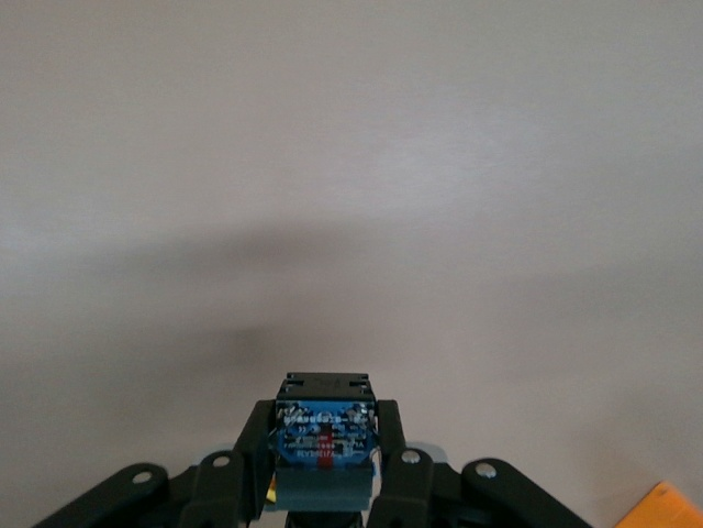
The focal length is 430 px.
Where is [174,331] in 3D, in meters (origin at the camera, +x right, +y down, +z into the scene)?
(-0.143, 0.052, 0.336)

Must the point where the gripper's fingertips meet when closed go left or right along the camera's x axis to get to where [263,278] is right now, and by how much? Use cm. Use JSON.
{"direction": "left", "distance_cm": 6.0}

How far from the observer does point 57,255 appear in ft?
1.069

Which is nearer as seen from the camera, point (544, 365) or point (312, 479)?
point (312, 479)

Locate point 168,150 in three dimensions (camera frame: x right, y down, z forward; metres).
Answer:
(-0.138, -0.086, 0.315)

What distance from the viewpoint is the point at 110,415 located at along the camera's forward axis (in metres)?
0.345

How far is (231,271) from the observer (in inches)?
12.96

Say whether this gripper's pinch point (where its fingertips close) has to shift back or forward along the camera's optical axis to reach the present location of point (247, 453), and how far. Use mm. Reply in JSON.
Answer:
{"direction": "back", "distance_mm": 42}

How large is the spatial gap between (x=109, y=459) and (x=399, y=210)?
0.314 m

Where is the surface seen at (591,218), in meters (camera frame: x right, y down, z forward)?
(0.183, -0.036, 0.326)

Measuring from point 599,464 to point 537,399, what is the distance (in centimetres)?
8.1

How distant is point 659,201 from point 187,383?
39.8 cm

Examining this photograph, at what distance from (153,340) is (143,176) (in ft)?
0.419

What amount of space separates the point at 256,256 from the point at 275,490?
0.204 meters

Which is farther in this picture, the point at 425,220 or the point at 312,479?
the point at 425,220

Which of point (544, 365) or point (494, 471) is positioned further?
point (544, 365)

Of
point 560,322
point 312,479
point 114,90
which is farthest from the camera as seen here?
point 560,322

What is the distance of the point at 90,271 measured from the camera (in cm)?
32.8

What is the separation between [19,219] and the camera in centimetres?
32.1

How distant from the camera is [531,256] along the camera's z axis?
1.082 ft

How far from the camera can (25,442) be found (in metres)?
0.347

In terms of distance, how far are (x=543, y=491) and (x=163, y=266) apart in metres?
0.303

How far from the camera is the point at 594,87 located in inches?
12.27

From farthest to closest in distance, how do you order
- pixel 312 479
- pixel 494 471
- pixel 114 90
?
pixel 114 90 > pixel 312 479 > pixel 494 471

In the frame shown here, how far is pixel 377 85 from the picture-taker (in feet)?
1.017

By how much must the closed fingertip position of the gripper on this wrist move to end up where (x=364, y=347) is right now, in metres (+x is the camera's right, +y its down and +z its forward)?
(0.019, 0.005, 0.175)

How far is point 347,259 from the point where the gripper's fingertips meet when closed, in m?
0.177
